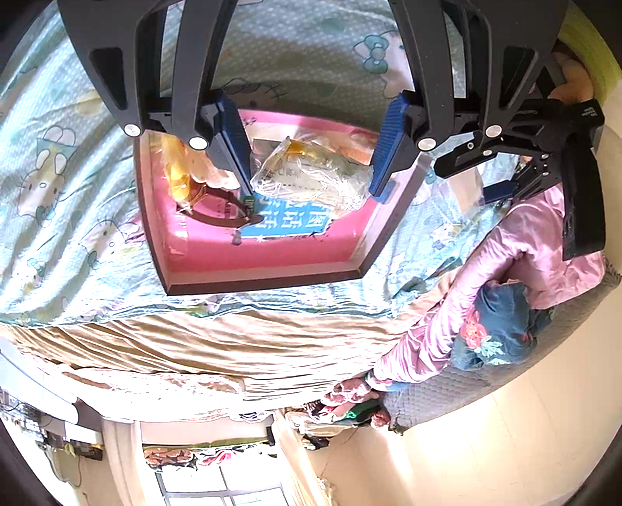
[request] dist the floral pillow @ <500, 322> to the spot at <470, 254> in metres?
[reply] 0.22 metres
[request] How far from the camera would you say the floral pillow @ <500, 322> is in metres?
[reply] 0.46 metres
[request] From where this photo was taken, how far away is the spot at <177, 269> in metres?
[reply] 0.28 metres
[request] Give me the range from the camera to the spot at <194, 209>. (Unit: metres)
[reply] 0.23 metres
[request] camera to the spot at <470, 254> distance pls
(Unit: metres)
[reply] 0.60 metres
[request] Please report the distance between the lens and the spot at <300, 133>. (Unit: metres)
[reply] 0.21 metres
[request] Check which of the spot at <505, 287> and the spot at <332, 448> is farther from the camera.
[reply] the spot at <332, 448>
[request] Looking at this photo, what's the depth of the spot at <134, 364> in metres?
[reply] 0.42 metres
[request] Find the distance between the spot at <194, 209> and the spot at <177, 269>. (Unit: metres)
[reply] 0.11 metres
